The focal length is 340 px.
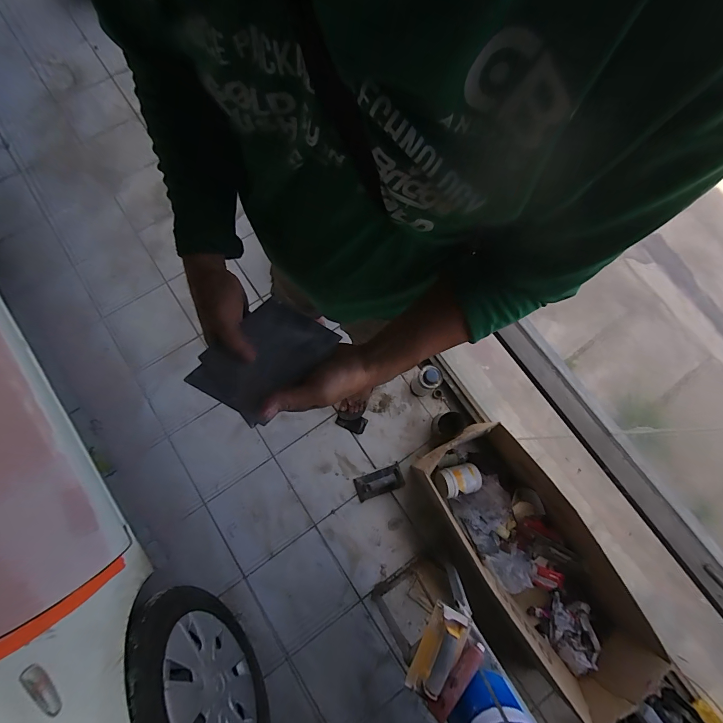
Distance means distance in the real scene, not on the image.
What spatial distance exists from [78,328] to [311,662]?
1509mm

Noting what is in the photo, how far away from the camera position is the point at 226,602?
3.954 feet

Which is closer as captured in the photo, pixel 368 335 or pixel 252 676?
pixel 368 335

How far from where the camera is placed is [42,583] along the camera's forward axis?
0.68m

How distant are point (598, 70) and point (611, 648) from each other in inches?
57.87

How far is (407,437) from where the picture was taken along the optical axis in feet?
4.40

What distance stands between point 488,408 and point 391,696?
103.6 cm

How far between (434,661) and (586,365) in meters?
1.85

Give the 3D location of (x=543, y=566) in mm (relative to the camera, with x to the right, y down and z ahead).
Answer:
(616, 693, 1146)

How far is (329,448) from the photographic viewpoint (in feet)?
4.33

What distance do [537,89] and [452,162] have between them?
0.05 metres

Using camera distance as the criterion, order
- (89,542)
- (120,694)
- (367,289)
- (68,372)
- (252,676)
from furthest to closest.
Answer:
1. (68,372)
2. (252,676)
3. (89,542)
4. (120,694)
5. (367,289)

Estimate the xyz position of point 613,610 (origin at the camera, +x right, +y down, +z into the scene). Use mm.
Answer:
(789, 778, 1060)

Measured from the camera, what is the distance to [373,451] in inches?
52.33

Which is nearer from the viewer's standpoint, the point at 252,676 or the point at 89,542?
the point at 89,542

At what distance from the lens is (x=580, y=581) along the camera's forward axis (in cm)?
113.0

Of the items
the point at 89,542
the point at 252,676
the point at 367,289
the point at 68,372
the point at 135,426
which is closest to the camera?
the point at 367,289

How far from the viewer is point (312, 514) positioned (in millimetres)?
1276

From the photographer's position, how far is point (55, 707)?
0.57 metres

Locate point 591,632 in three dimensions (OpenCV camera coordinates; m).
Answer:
(0.722, 0.850, 1.063)

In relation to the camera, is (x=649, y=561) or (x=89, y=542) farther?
(x=649, y=561)

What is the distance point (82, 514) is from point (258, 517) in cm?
55.8

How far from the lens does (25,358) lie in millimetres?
1108
